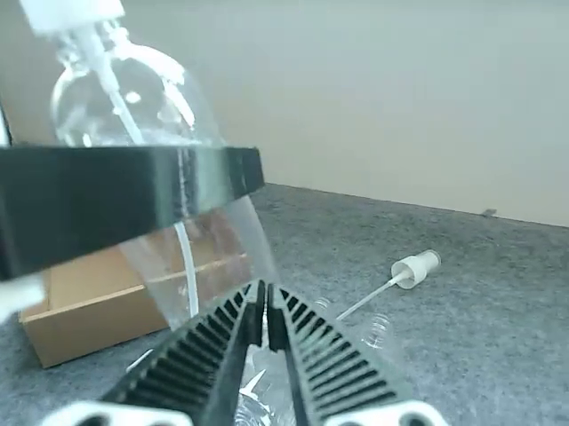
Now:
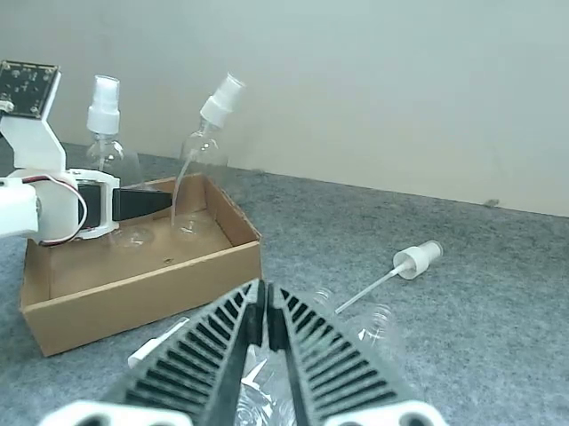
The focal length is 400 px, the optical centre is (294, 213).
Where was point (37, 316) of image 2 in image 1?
[37, 326]
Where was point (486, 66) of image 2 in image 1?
[482, 77]
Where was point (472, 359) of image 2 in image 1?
[470, 369]
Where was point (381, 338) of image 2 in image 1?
[380, 348]
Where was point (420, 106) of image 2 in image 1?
[417, 117]
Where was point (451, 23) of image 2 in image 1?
[446, 36]
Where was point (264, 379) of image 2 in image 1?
[262, 389]
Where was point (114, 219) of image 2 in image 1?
moved
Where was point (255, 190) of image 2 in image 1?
[254, 200]
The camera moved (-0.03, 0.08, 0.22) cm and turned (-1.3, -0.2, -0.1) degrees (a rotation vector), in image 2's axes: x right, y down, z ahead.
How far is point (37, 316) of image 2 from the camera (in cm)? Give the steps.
Same point in image 1: (37, 326)
Lens distortion: small
Without the rotation = (37, 326) rotated by (1.3, 0.2, 0.1) degrees = (40, 316)
Parallax in x = 40 - 37 = 3 px, too small to triangulate
Depth by eye ~ 23.6 cm
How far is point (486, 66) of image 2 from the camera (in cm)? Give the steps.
Same point in image 1: (482, 77)
Lens distortion: small
Without the rotation = (482, 77) rotated by (1.3, 0.2, 0.1) degrees = (485, 67)
Parallax in x = 485 - 486 = -1 px, too small to triangulate
Depth by eye ~ 35.7 cm
